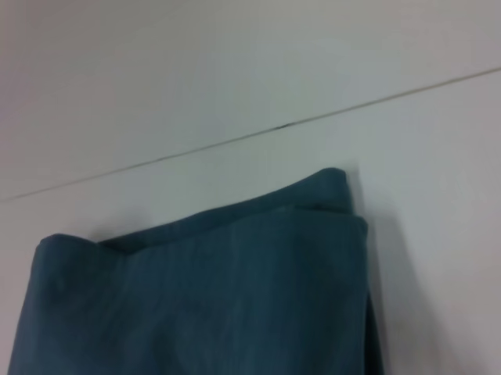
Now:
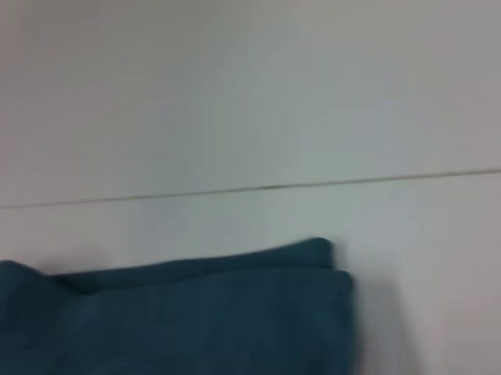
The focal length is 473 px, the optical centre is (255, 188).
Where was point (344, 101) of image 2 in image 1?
[336, 24]
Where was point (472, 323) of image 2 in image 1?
[476, 221]
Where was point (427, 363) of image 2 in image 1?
[435, 265]
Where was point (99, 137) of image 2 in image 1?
[111, 107]
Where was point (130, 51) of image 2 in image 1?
[126, 16]
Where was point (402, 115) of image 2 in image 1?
[394, 26]
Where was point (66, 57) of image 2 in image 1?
[70, 35]
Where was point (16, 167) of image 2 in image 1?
[44, 150]
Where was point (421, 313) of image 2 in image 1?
[426, 220]
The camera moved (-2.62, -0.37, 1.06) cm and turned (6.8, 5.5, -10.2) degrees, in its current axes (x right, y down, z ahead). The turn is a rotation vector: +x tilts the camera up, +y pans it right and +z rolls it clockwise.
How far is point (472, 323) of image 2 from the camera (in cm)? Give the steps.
In image 1: (476, 221)
Lens distortion: small
With the camera's turn undone = (476, 221) rotated by (-6.8, -5.5, 10.2) degrees = (413, 310)
Parallax in x = 413 - 472 = -59 px
Pixels from centre = 413 - 255 = 158 px
Depth = (focal length · move right - pixels from centre · move ahead) / parallax = (473 · (-2.62) - 158 · 1.06) / (-59) = (-1239.26 - 167.48) / (-59) = -1406.74 / (-59) = 23.8 cm
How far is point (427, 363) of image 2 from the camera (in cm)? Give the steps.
In image 1: (435, 265)
Lens distortion: small
With the camera's turn undone = (435, 265) rotated by (-6.8, -5.5, 10.2) degrees = (368, 348)
Parallax in x = 368 - 427 = -59 px
Pixels from centre = 368 - 255 = 113 px
Depth = (focal length · move right - pixels from centre · move ahead) / parallax = (473 · (-2.62) - 113 · 1.06) / (-59) = (-1239.26 - 119.78) / (-59) = -1359.04 / (-59) = 23.0 cm
